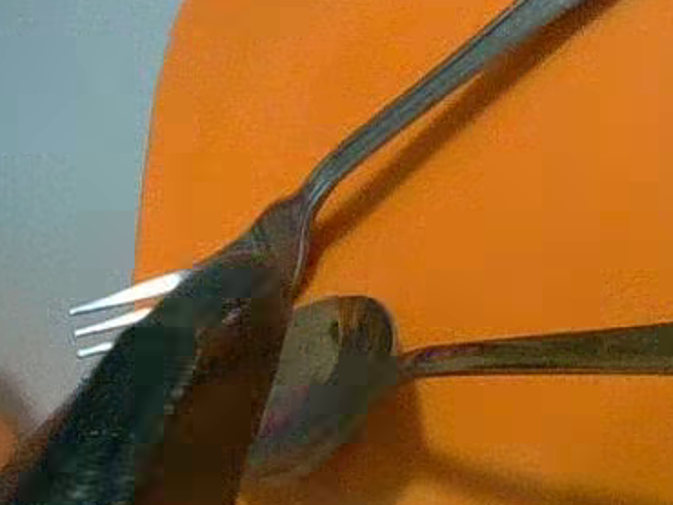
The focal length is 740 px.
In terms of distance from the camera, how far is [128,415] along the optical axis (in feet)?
0.22

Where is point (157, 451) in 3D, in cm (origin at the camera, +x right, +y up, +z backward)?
(-1.5, -1.7, -6.4)

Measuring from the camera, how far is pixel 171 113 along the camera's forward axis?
0.21 metres

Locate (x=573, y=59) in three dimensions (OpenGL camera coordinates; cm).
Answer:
(4.2, 3.4, -12.8)

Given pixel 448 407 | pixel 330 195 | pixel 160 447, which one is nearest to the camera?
pixel 160 447

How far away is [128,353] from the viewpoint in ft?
0.24

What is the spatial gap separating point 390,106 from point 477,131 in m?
0.02

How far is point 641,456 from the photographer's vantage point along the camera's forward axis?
102mm

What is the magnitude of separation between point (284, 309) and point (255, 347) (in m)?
0.01

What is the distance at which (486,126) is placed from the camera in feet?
0.45

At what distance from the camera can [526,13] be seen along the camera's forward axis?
0.431 ft

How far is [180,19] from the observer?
213 millimetres

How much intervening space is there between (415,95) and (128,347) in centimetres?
8.8

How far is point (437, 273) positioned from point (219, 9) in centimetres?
10.8

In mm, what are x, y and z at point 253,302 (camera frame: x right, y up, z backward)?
(-9, -6, -87)

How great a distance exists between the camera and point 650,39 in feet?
0.39

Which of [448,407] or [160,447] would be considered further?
[448,407]

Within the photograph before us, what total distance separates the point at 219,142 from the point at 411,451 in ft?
0.32

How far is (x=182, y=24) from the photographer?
0.696 ft

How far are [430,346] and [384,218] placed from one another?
3.0 centimetres

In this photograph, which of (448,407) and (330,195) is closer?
(448,407)

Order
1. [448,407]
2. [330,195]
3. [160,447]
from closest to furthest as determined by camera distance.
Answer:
1. [160,447]
2. [448,407]
3. [330,195]
